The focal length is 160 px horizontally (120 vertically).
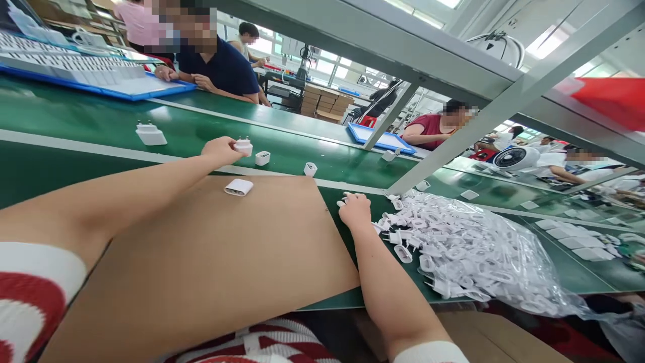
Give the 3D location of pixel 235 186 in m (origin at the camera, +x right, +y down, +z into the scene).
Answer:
(-0.213, 0.010, 0.373)

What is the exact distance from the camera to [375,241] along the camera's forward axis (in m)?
0.32

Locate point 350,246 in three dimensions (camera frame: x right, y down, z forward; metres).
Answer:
(0.056, 0.188, 0.351)

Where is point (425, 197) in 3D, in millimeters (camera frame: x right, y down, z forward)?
(358, 68, 565)

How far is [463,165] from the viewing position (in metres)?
1.41

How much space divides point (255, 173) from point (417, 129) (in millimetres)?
1386

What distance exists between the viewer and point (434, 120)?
120.2 cm

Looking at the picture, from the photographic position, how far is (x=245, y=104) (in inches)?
39.76

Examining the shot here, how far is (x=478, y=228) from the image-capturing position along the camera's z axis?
1.484ft

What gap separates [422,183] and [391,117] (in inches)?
17.56

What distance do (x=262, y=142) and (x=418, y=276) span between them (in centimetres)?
77.7

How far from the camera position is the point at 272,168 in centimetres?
53.4

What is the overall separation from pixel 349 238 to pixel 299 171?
0.32 metres

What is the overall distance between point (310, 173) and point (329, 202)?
0.15 m

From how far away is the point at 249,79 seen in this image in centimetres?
101.3

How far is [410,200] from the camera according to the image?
0.55 metres

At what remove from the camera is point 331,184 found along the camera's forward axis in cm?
52.4

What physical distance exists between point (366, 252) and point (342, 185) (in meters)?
0.29
